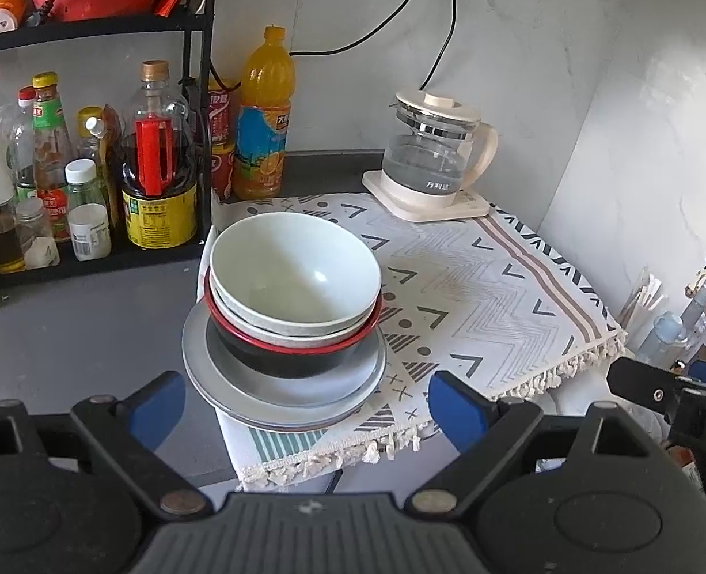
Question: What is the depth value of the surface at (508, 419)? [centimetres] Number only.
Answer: 9.2

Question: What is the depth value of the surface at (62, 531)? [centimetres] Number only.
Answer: 4.4

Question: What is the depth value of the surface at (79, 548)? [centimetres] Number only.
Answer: 4.2

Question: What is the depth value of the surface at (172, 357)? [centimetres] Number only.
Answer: 44.0

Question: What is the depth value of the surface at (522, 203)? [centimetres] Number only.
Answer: 127.8

